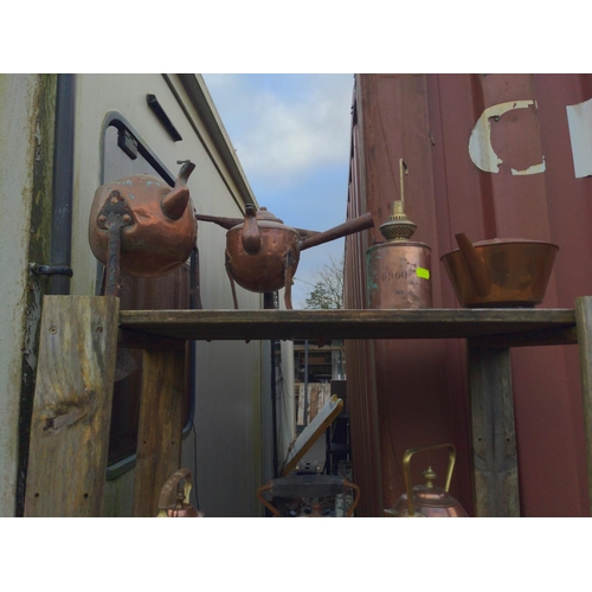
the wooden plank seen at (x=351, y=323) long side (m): 1.11
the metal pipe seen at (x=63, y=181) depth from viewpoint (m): 2.00
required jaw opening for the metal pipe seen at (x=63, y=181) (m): 0.06
